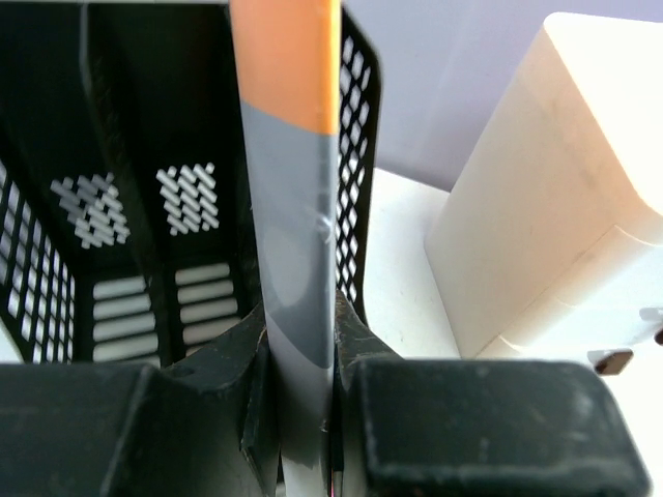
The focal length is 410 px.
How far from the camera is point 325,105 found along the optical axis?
0.197 ft

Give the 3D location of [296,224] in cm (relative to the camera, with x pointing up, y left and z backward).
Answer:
(0.5, 0.5, -7.3)

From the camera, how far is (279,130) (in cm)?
6.6

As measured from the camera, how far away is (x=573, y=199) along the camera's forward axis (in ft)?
0.918

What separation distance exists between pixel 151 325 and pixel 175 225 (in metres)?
0.103

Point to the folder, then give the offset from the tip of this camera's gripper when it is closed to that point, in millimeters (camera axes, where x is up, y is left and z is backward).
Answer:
[295, 207], offset (25, 0, 78)

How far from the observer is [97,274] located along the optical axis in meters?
0.416

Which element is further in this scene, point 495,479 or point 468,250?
point 468,250

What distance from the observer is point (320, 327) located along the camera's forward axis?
0.084 m

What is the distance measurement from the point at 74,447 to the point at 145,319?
41.6cm

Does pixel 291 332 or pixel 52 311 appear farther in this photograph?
pixel 52 311

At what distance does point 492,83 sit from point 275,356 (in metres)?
0.499

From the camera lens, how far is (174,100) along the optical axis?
30.3 cm

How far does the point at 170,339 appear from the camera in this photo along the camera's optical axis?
15.61 inches

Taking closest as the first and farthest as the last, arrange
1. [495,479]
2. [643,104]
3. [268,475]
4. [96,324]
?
[495,479] < [268,475] < [643,104] < [96,324]

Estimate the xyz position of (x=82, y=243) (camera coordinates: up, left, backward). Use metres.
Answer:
(0.008, 0.228, -0.382)

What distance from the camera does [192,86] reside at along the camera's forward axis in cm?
29.8

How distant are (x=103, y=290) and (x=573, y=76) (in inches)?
17.84
